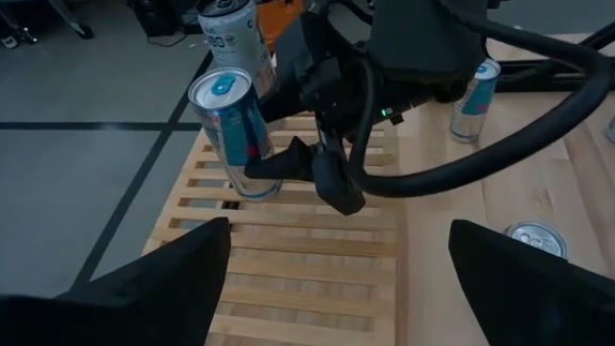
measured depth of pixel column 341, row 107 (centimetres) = 25.9
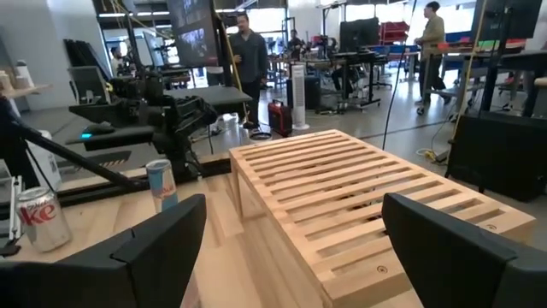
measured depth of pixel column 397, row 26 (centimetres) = 485.1
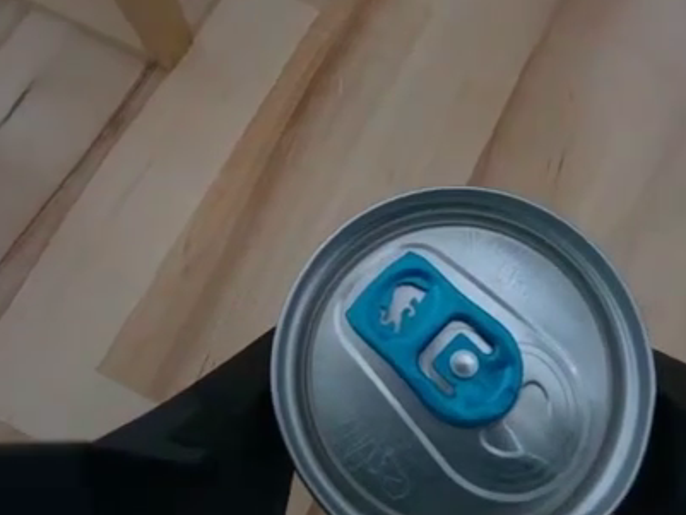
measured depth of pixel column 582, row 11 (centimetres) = 24.0
